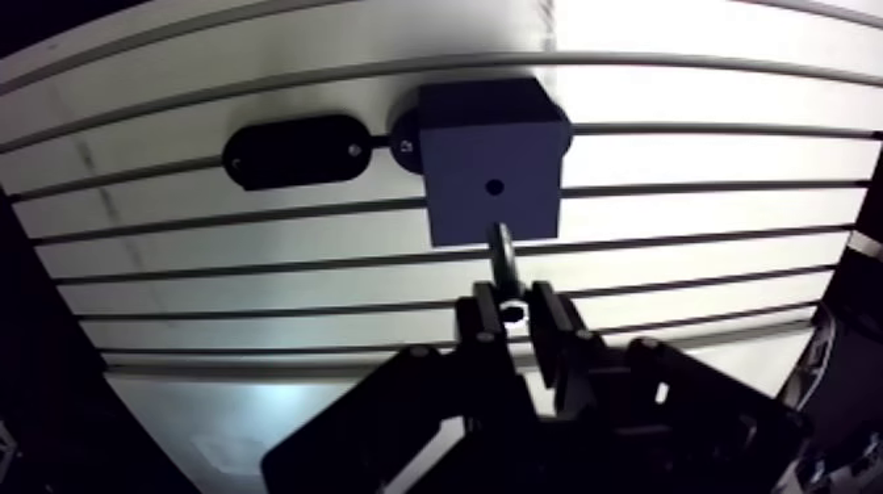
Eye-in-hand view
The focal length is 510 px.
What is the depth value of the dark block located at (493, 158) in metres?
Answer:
Around 0.256 metres.
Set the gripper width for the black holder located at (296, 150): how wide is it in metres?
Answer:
Best guess: 0.044 metres.
